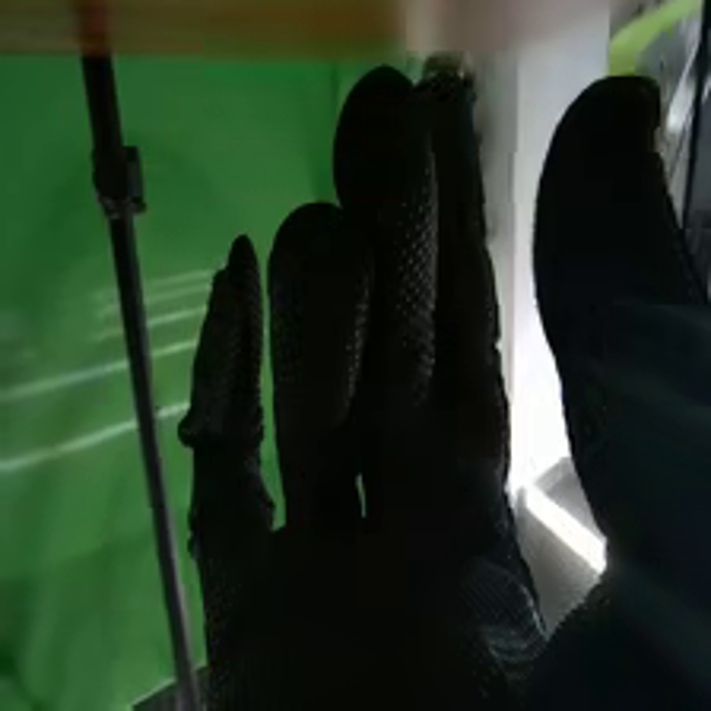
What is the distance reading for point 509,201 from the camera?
240.3 centimetres

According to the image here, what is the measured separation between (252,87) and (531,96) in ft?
6.257

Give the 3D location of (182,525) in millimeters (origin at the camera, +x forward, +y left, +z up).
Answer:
(1242, 615, -337)

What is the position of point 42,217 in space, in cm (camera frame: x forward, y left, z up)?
(100.3, 89.3, 21.6)

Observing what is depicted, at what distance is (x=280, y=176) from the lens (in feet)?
3.813

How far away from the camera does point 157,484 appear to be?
0.352 metres

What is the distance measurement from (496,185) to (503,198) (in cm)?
7.5

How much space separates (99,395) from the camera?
3.624 feet

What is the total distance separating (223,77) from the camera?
42.54 inches

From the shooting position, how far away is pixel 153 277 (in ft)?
3.567

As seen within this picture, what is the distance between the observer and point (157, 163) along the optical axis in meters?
1.056

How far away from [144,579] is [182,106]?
88.5cm

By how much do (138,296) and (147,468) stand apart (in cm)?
9.4

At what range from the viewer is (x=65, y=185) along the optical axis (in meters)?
1.015

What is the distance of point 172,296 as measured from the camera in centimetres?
110.5

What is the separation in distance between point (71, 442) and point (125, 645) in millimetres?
432

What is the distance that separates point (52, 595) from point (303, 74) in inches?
47.70

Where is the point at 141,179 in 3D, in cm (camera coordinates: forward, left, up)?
(32.0, 19.6, 8.8)
